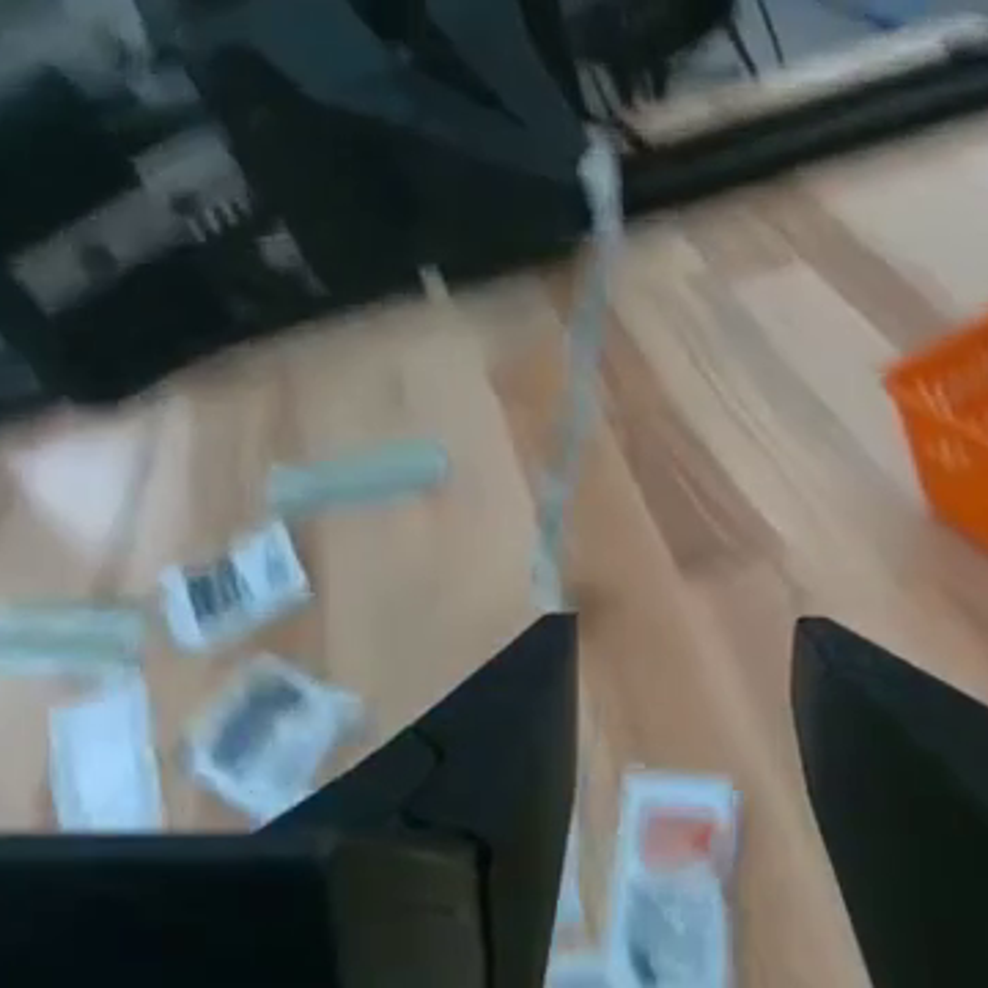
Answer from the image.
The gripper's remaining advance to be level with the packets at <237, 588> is 235 mm.
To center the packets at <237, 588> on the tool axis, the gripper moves 166 mm left and 109 mm down.
